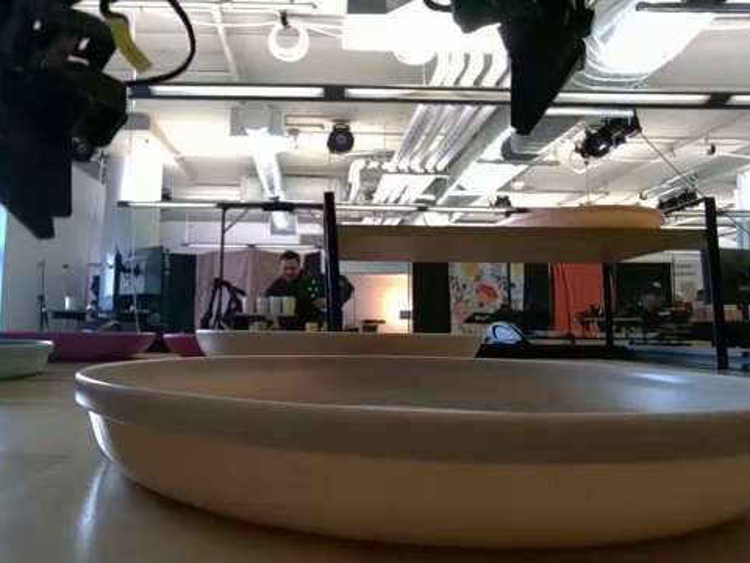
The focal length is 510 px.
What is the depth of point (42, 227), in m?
0.338
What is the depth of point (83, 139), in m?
0.418
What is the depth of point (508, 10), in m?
0.448
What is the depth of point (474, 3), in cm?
43.1
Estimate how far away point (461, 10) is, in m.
0.436
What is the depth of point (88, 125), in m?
0.397
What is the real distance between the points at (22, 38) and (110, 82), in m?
0.090
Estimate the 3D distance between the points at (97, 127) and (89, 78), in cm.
3.9
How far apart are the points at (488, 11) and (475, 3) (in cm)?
2.3
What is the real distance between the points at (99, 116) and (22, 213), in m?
0.103
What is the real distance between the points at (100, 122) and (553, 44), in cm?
35.7
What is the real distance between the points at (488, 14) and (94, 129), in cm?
35.2
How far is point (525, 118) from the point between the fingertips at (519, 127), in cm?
1.8
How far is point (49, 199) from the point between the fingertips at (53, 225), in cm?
2.2
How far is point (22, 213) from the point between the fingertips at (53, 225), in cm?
2.3
